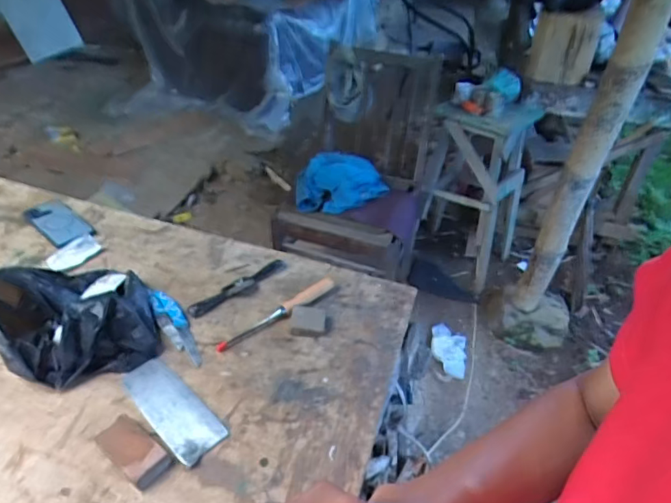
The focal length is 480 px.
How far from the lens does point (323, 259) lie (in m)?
1.755

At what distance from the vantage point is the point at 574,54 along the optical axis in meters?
2.007

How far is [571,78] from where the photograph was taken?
2.026 metres

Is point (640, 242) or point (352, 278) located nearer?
point (352, 278)

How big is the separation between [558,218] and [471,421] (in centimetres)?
75.7

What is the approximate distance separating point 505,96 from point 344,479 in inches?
70.37

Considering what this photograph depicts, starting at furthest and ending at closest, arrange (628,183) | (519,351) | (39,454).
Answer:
(628,183) → (519,351) → (39,454)

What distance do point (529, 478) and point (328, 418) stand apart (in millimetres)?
378

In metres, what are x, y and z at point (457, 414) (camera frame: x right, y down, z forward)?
(0.432, 0.576, 1.695)

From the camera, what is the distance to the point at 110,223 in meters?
1.032

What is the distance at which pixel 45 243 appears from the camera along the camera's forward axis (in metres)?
0.971

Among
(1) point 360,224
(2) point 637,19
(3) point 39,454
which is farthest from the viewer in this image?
(1) point 360,224

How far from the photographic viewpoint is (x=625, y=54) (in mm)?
1299

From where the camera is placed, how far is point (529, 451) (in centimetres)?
37.6

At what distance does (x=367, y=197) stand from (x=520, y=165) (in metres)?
0.768

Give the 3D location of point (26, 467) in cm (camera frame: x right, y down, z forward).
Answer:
(-39.9, 27.8, 62.0)

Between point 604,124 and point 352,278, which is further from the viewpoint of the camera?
point 604,124

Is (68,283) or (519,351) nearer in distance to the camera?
(68,283)

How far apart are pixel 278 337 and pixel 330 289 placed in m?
0.146

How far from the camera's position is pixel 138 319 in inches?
29.49

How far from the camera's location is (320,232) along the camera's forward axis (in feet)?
5.455

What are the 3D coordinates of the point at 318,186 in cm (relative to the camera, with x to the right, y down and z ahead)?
(-6.1, -23.1, 172.0)

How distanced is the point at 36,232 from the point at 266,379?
62.3 centimetres
